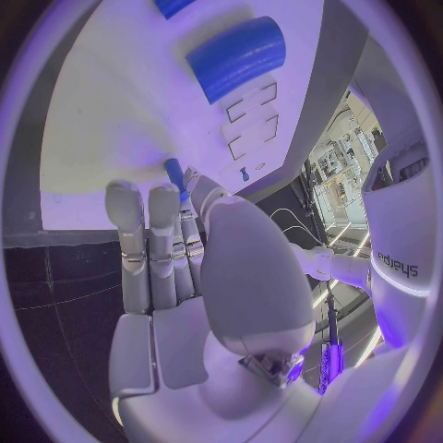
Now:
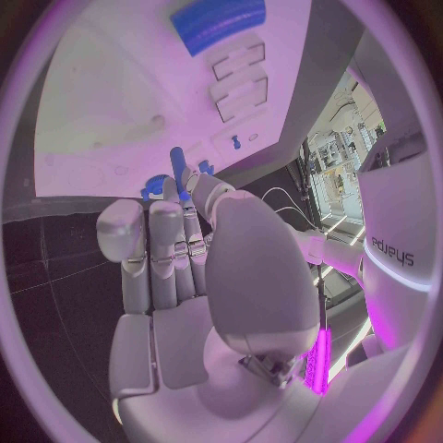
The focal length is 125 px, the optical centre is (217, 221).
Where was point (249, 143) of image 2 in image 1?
[256, 172]
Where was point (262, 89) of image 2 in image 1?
[272, 127]
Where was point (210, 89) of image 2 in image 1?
[222, 128]
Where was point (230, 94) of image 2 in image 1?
[242, 134]
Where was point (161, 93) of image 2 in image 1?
[174, 136]
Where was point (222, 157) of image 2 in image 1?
[230, 187]
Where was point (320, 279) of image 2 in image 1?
[329, 292]
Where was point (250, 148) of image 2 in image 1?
[257, 176]
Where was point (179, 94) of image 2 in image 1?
[192, 136]
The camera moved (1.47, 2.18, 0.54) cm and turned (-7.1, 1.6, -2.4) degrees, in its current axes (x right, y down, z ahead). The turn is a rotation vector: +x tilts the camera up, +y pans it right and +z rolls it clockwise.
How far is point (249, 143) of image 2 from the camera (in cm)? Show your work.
Same point in image 1: (256, 172)
Lens distortion: too large to triangulate
Depth ≈ 27.1 cm
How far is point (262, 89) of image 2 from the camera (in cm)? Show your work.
Same point in image 1: (272, 127)
Lens distortion: too large to triangulate
Depth ≈ 11.7 cm
